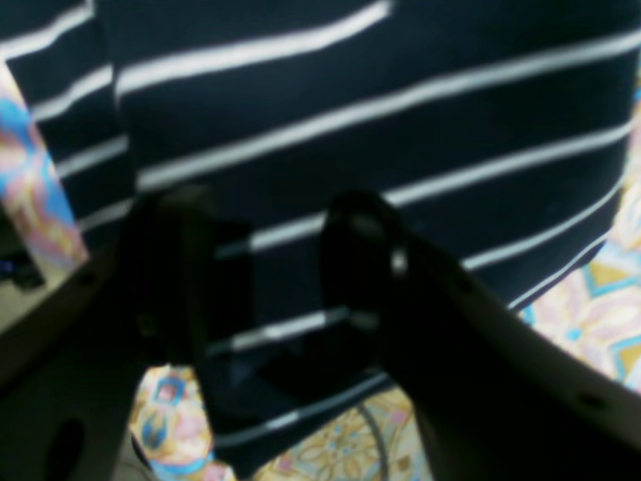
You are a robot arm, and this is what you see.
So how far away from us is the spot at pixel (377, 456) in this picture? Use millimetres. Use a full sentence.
The range from the camera to the spot at pixel (377, 456) is 226 millimeters.

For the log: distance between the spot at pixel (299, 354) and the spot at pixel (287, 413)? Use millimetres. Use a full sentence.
The actual distance between the spot at pixel (299, 354) and the spot at pixel (287, 413) is close to 29 millimeters.

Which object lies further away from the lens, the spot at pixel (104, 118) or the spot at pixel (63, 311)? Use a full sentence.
Measured from the camera, the farther of the spot at pixel (104, 118) and the spot at pixel (63, 311) is the spot at pixel (104, 118).

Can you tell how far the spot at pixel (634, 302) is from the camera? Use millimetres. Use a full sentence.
The spot at pixel (634, 302) appears at a camera distance of 234 millimeters.

